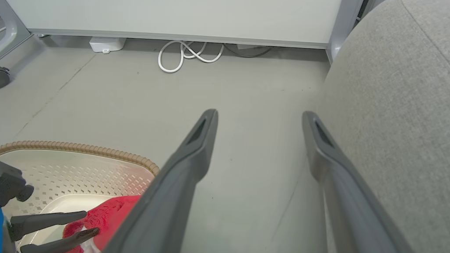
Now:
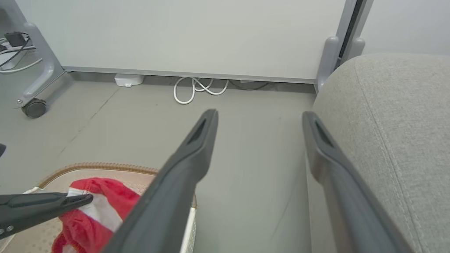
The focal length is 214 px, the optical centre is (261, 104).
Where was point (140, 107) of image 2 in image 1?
[118, 76]
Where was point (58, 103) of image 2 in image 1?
[24, 72]
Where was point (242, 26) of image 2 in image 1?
out of view
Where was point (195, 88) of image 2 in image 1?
[183, 54]
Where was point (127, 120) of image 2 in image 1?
[102, 91]
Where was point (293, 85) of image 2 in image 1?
[301, 52]
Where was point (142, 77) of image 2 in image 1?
[122, 42]
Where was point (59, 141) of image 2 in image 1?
[22, 115]
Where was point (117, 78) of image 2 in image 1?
[92, 43]
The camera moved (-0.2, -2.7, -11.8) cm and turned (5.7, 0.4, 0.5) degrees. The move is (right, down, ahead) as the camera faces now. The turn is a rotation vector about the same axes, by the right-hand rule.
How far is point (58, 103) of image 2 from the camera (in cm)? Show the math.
Match in image 1: (24, 72)
Lens distortion: too large to triangulate
Estimated depth ≈ 72.1 cm
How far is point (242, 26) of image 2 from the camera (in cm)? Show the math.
Match in image 1: out of view, so can't triangulate
Estimated depth ≈ 63.4 cm
